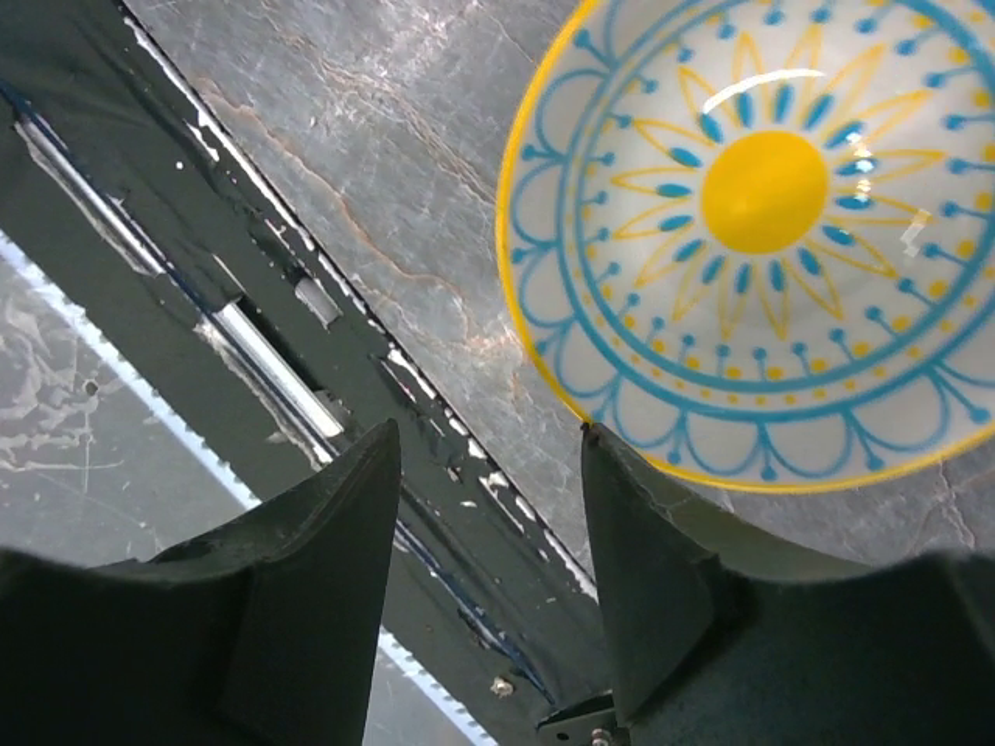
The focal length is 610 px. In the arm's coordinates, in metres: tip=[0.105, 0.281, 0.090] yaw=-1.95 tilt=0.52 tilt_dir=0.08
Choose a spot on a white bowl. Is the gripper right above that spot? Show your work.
White bowl: pixel (743, 201)
Spot straight below the gripper: (545, 333)
Offset right in the image ≈ 0.057 m
Offset up in the image ≈ 0.053 m
Image right, in the arm's axes = (cos(yaw), sin(yaw)) = (cos(-1.95), sin(-1.95)) = (-0.370, -0.929)
Image up, in the arm's axes = (-sin(yaw), cos(yaw)) = (0.929, -0.370)
Move = offset right × image right + offset up × image up = 0.057 × (-0.370, -0.929) + 0.053 × (0.929, -0.370) = (0.028, -0.073) m
Target = tip + move = (0.105, 0.281) + (0.028, -0.073) = (0.133, 0.208) m
Length of the move = √(0.028² + (-0.073)²) = 0.078 m
Lined up (within 0.02 m)? 0.078 ≥ 0.02, so no
